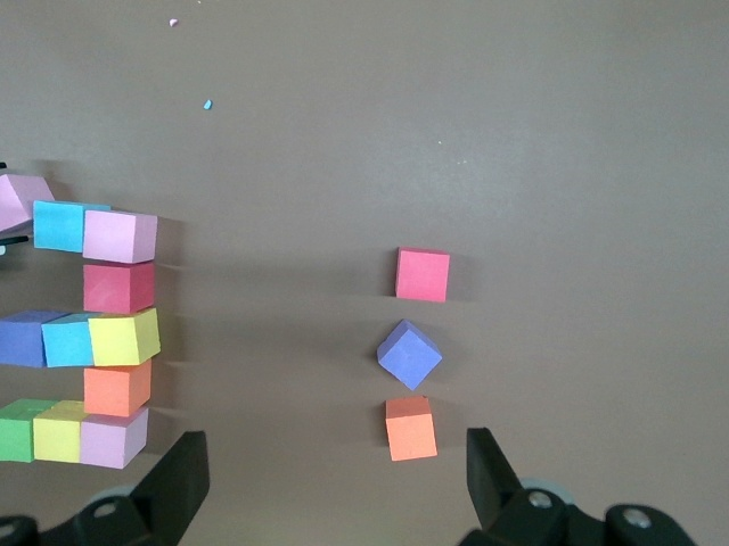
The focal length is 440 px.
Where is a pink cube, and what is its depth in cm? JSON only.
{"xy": [18, 190], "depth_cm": 54.1}
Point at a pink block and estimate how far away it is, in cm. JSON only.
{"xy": [422, 267], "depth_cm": 53.5}
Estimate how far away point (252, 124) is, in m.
0.57
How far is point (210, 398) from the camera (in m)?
0.63
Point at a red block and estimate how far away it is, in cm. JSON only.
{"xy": [120, 289], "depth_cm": 54.1}
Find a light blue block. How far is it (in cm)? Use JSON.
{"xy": [57, 218], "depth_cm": 53.5}
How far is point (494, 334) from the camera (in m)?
0.60
